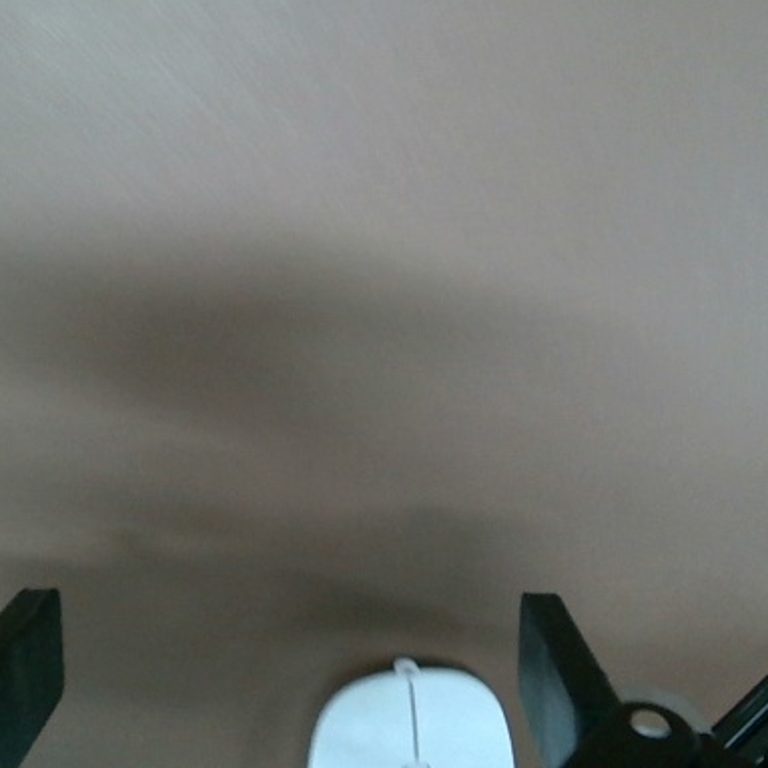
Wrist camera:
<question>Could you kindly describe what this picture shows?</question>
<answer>A white computer mouse rests on a plain greyish-brown surface with soft shadows, between black gripper fingers at the bottom of the view.</answer>
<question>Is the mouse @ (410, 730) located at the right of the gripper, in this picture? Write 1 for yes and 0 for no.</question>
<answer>1</answer>
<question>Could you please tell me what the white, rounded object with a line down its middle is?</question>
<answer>A computer mouse</answer>
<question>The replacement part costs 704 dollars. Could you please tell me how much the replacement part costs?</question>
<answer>The replacement part costs 704 dollars.</answer>
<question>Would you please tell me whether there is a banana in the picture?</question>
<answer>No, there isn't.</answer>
